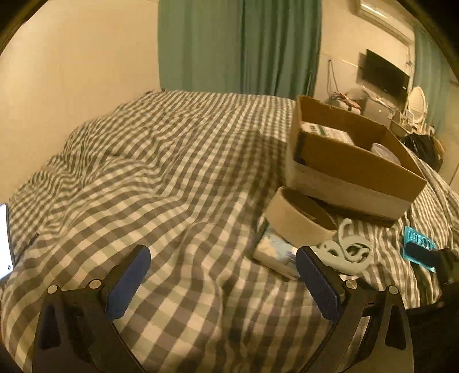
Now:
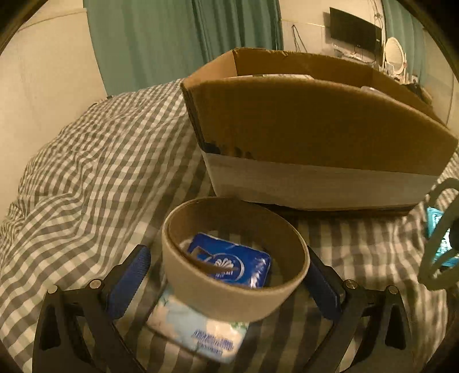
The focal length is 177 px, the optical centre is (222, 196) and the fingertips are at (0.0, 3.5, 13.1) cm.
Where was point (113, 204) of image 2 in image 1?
[204, 178]
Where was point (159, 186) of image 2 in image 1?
[246, 175]
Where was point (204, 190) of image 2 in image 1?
[273, 185]
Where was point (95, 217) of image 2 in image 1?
[183, 184]
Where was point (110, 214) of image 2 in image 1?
[201, 185]
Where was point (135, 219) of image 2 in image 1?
[231, 191]
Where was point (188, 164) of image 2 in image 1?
[263, 166]
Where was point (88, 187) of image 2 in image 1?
[167, 161]
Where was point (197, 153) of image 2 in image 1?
[267, 161]
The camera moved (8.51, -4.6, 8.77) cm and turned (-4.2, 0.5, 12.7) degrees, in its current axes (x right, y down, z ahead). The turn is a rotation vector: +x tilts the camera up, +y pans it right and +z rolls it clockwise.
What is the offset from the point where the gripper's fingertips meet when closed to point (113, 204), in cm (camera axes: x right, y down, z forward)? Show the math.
Match in image 1: (204, 178)
Lens distortion: too large to triangulate
Depth by eye ≈ 16.9 cm
Right of the camera ≈ -12.1 cm
Down from the camera ≈ 0.9 cm
From the fingertips = (right, down, depth) − fingertips = (-12.1, 0.9, 16.9) − (0.0, 3.5, 13.1) = (-12.1, -2.6, 3.8) cm
Would closing now pinch that exact spot? no
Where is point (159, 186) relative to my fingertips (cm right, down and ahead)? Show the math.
Match in image 1: (246, 175)
Lens distortion: small
With the camera's turn undone = (246, 175) rotated by (4.2, -0.5, -12.7) degrees = (238, 157)
Parallax in x = 238 − 159 = 79 px
Pixels from centre = 238 − 222 = 16 px
Depth = (focal length × move right − pixels from centre × move ahead) / parallax = (177 × 8.51 − 16 × 8.77) / 79 = (1506.27 − 140.32) / 79 = 1365.95 / 79 = 17.3 cm
Right of the camera ≈ -6.5 cm
Down from the camera ≈ -1.0 cm
From the fingertips = (right, down, depth) − fingertips = (-6.5, -1.0, 17.3) − (0.0, 3.5, 13.1) = (-6.5, -4.5, 4.2) cm
Would closing now pinch that exact spot? no
